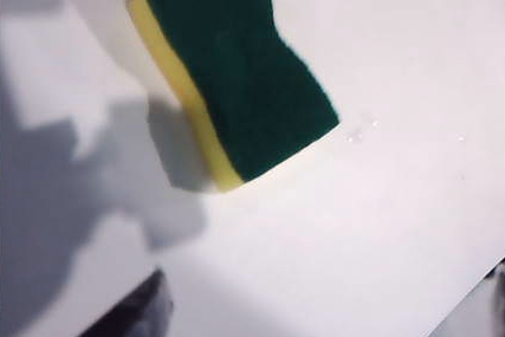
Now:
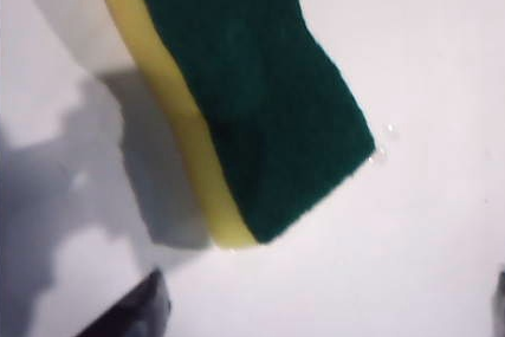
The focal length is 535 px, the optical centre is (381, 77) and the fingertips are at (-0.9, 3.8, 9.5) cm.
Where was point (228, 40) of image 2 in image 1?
[217, 45]
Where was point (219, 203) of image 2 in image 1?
[215, 156]
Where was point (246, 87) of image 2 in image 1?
[232, 76]
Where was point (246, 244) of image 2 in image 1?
[235, 183]
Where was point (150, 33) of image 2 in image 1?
[163, 42]
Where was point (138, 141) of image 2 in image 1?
[160, 116]
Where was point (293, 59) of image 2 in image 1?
[268, 57]
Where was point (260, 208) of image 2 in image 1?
[242, 156]
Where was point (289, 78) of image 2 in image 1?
[265, 70]
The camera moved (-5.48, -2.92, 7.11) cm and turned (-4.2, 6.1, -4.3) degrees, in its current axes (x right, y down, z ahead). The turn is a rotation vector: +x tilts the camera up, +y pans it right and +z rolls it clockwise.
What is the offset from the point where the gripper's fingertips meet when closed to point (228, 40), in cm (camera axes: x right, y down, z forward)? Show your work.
In image 1: (217, 45)
Lens distortion: small
With the camera's turn undone = (217, 45) rotated by (4.2, -6.1, 4.3) degrees = (155, -12)
Parallax in x = 155 - 228 = -73 px
Pixels from centre = 155 - 381 = -226 px
Depth = (focal length · move right - pixels from centre · move ahead) / parallax = (535 · (-5.48) - (-226) · 7.11) / (-73) = (-2931.8 - (-1606.86)) / (-73) = -1324.94 / (-73) = 18.1 cm
Right of the camera = (x - centre x) · depth / focal length = (228 - 381) · 18.1 / 535 = -5.2 cm
Down from the camera = (y - centre y) · depth / focal length = (40 - 77) · 18.1 / 535 = -1.3 cm
From the fingertips = (right, down, depth) - fingertips = (-5.2, -1.3, 18.1) - (-0.9, 3.8, 9.5) = (-4.3, -5.1, 8.6) cm
Between the fingers? no
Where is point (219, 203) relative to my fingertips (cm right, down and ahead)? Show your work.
In image 1: (215, 156)
Lens distortion: small
With the camera's turn undone = (215, 156) rotated by (4.2, -6.1, 4.3) degrees = (147, 103)
Parallax in y = 103 - 203 = -100 px
Pixels from centre = 103 - 77 = 26 px
Depth = (focal length · move down - pixels from centre · move ahead) / parallax = (535 · (-2.92) - 26 · 7.11) / (-100) = (-1562.2 - 184.86) / (-100) = -1747.06 / (-100) = 17.5 cm
Right of the camera = (x - centre x) · depth / focal length = (219 - 381) · 17.5 / 535 = -5.3 cm
Down from the camera = (y - centre y) · depth / focal length = (203 - 77) · 17.5 / 535 = 4.1 cm
From the fingertips = (right, down, depth) - fingertips = (-5.3, 4.1, 17.5) - (-0.9, 3.8, 9.5) = (-4.4, 0.3, 8.0) cm
Between the fingers? no
